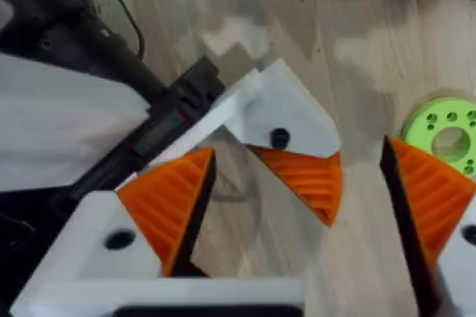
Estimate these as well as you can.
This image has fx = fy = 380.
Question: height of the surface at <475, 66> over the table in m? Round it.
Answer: It's 0.00 m up.

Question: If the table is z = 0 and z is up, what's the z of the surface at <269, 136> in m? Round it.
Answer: Its height is 0.18 m.

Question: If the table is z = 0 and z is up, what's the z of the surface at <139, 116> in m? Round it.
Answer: It's 0.20 m up.

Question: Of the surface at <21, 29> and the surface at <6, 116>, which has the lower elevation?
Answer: The surface at <21, 29> is lower.

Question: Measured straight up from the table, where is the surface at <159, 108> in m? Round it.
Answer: Its height is 0.19 m.

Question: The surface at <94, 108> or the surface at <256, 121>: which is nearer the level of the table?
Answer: It's the surface at <256, 121>.

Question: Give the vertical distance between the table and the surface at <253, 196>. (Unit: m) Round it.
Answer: Its height is 0.00 m.

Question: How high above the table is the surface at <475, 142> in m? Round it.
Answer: Its height is 0.02 m.

